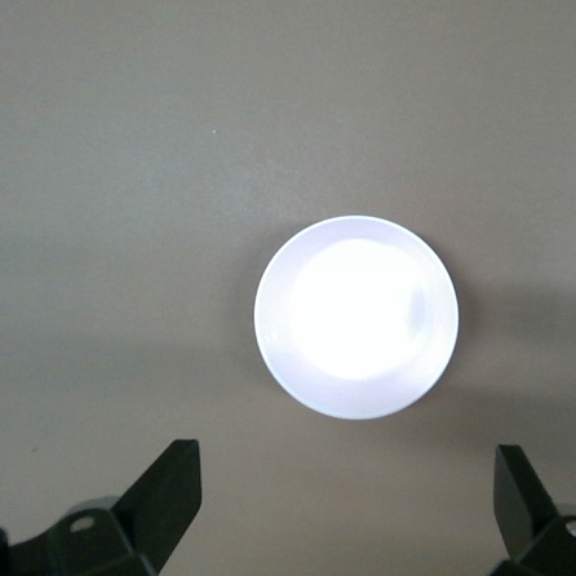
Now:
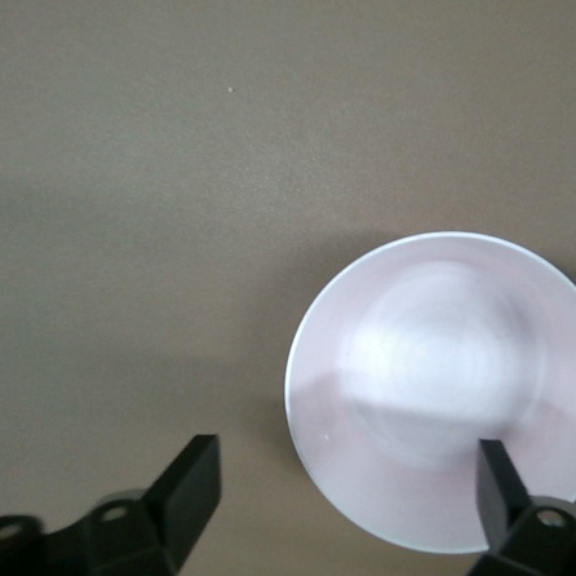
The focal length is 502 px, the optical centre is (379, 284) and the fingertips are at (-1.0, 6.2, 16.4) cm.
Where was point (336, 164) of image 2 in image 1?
[286, 177]
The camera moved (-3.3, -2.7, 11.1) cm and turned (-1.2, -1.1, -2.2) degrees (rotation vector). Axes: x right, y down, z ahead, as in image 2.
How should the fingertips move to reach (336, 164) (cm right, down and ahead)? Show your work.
In image 1: (286, 177)
Lens distortion: small
With the camera's turn undone = (286, 177) rotated by (1.2, 1.1, 2.2) degrees = (300, 163)
Shift in x = 300 - 336 = -36 px
Pixels from centre = 300 - 379 = -79 px
Depth = (focal length * move right - pixels from centre * move ahead) / shift = (502 * (-3.3) - (-79) * 11.1) / (-36) = (-1656.6 - (-876.9)) / (-36) = -779.7 / (-36) = 21.7 cm
Right of the camera = (x - centre x) * depth / focal length = (336 - 379) * 21.7 / 502 = -1.9 cm
Down from the camera = (y - centre y) * depth / focal length = (164 - 284) * 21.7 / 502 = -5.2 cm
Offset = (right, down, depth) - fingertips = (-1.9, -5.2, 21.7) - (-1.0, 6.2, 16.4) = (-0.9, -11.4, 5.3) cm
Between the fingers? no
